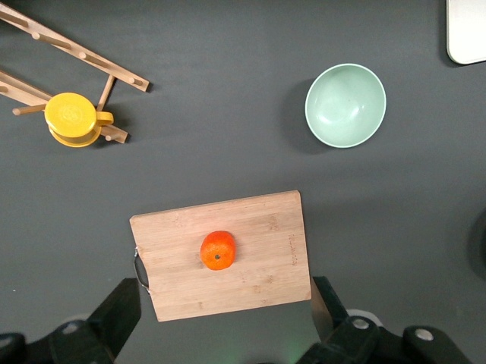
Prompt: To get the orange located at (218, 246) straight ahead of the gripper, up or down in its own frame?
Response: Move down.

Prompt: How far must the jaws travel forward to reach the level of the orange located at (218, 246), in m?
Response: Looks like 0.356 m.

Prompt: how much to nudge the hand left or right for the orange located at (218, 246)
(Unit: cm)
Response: Close to 3.8 cm left.

